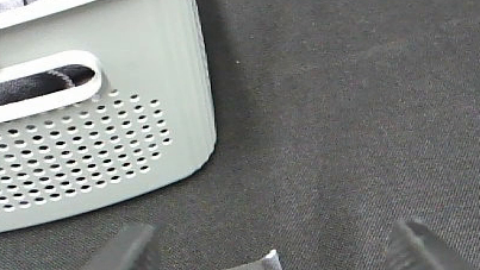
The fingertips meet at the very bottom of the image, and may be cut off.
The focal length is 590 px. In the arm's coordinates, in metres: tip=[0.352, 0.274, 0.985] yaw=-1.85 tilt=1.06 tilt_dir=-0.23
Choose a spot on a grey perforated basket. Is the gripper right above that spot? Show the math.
Grey perforated basket: at (69, 148)
Where the gripper would land: below the picture
Gap right in the picture ≈ -0.135 m
Gap up in the picture ≈ 0.164 m
Picture right, in the arm's axes = (cos(yaw), sin(yaw)) = (cos(-1.85), sin(-1.85)) = (-0.276, -0.961)
Picture up, in the arm's axes = (-sin(yaw), cos(yaw)) = (0.961, -0.276)
Move = gap right · picture right + gap up · picture up = -0.135 · (-0.276, -0.961) + 0.164 · (0.961, -0.276) = (0.195, 0.084) m
Goal = tip + move = (0.352, 0.274) + (0.195, 0.084) = (0.547, 0.358) m
Distance to move = √(0.195² + 0.084²) = 0.212 m
Lined up (within 0.02 m)? 0.212 ≥ 0.02, so no
